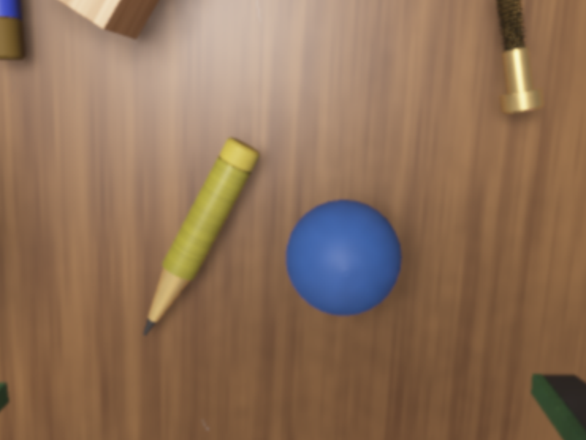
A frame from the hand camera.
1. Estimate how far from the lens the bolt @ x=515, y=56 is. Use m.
0.210
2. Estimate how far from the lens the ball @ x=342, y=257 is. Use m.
0.197
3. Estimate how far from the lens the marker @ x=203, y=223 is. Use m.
0.226
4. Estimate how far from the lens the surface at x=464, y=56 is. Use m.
0.223
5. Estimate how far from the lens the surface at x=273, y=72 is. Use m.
0.228
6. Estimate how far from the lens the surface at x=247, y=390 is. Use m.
0.254
